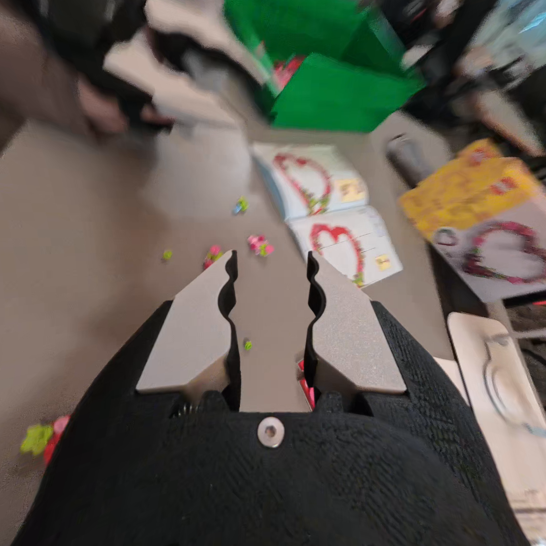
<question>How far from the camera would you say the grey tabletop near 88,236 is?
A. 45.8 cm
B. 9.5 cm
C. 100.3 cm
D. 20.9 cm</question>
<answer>D.</answer>
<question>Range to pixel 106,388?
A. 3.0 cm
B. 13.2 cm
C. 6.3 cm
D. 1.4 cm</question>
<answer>C.</answer>
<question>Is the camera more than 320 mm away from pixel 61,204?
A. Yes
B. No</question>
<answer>B.</answer>
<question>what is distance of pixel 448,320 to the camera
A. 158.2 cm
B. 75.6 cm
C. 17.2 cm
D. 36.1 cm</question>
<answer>D.</answer>
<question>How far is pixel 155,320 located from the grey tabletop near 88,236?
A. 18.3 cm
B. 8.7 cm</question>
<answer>A.</answer>
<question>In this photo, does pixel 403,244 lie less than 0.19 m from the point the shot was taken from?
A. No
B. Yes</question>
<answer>A.</answer>
